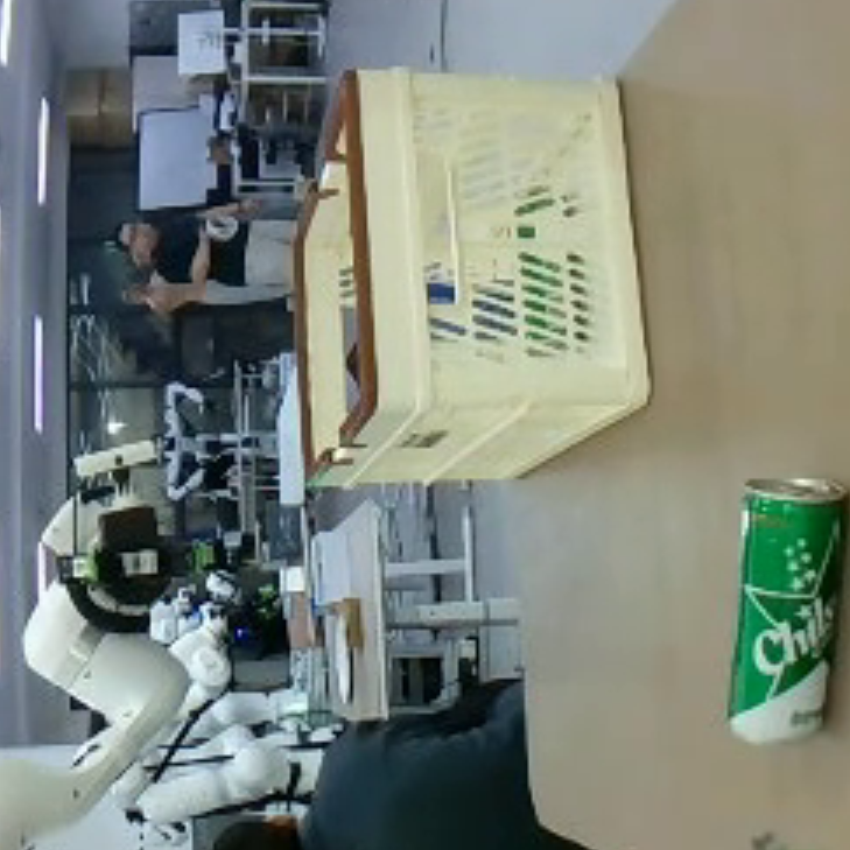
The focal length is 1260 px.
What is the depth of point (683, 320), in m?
0.818
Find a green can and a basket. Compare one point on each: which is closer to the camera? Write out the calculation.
Green can: pixel (792, 519), depth ≈ 60.9 cm
Basket: pixel (473, 344), depth ≈ 84.8 cm
Compare the depths: 60.9 < 84.8
Closer: green can
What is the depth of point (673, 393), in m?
0.841
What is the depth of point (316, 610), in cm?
355.7
